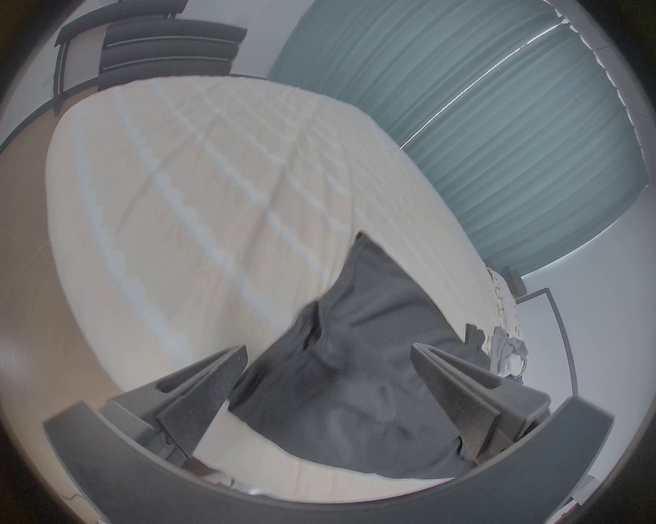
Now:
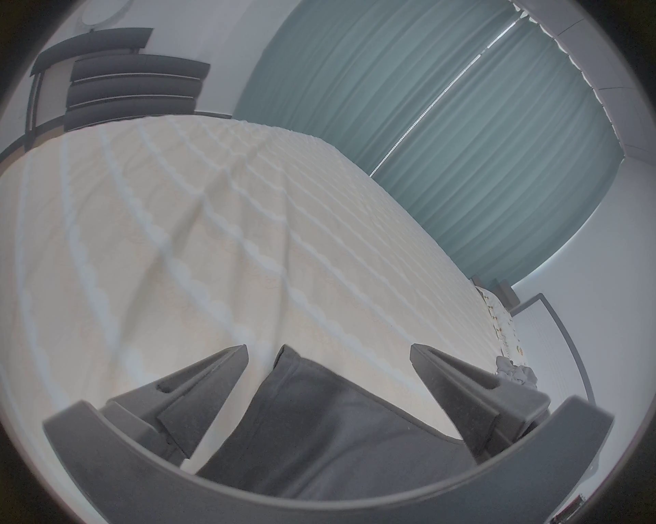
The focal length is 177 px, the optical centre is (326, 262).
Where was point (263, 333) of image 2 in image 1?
[342, 226]
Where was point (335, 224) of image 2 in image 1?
[375, 181]
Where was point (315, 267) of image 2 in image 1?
[365, 203]
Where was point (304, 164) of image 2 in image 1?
[349, 133]
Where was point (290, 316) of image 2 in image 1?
[354, 223]
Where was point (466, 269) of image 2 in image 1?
[480, 251]
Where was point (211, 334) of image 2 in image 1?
[315, 219]
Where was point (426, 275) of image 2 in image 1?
[440, 237]
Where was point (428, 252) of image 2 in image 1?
[446, 223]
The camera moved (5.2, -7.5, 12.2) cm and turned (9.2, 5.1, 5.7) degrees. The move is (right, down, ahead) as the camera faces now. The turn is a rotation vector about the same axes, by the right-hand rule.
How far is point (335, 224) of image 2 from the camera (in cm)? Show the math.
Match in image 1: (375, 181)
Lens distortion: too large to triangulate
Estimated depth ~ 34.4 cm
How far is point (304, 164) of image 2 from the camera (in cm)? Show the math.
Match in image 1: (349, 133)
Lens distortion: too large to triangulate
Estimated depth ~ 47.8 cm
